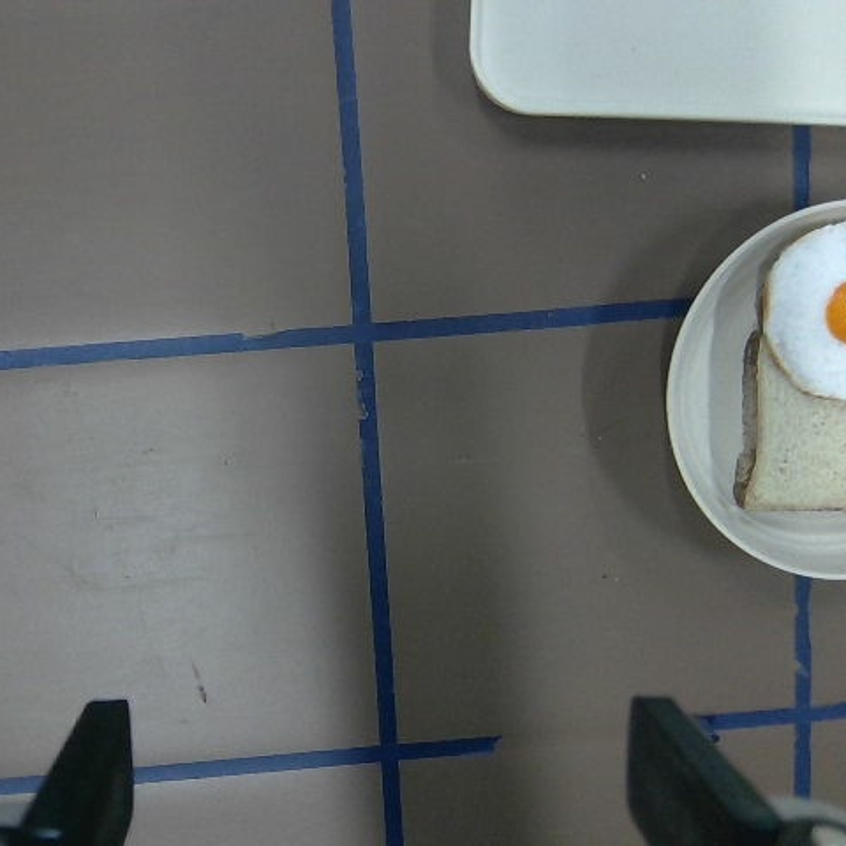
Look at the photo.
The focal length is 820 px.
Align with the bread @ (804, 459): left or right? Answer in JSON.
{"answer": "right"}
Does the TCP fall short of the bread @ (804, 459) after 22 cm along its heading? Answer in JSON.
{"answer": true}
